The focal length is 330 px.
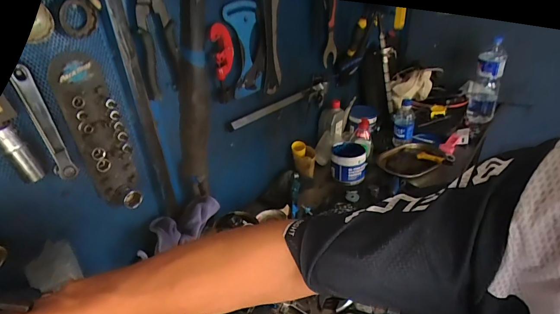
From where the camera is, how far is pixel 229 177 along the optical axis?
2.702ft

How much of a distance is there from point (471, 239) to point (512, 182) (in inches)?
1.86

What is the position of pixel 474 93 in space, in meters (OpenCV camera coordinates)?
(0.725, -0.236, 1.245)

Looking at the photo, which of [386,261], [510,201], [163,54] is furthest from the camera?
[163,54]

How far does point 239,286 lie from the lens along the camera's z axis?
0.332 meters

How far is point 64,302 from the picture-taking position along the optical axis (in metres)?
0.332

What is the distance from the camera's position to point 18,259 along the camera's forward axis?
47.4 cm

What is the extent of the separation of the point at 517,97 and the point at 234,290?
120.5 cm

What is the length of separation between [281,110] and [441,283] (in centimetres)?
68.6

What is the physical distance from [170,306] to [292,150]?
686mm

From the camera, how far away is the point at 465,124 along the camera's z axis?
1.181m

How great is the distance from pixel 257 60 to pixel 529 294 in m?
0.651

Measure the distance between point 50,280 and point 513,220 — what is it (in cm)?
57.7

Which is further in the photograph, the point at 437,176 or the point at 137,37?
the point at 437,176

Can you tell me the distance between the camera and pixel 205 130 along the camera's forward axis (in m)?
0.417

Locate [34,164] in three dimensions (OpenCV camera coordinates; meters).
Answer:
(-0.327, 0.011, 0.445)

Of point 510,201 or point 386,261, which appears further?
point 386,261

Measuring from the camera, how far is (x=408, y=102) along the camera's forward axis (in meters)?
1.074

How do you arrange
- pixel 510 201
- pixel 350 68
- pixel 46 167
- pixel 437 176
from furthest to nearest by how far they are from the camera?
pixel 350 68 > pixel 437 176 > pixel 46 167 > pixel 510 201

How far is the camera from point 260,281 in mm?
331

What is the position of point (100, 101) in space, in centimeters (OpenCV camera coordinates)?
(-27.0, -8.3, 50.1)

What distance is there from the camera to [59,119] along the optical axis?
46.1cm

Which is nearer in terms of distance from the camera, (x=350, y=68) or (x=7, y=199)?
(x=7, y=199)
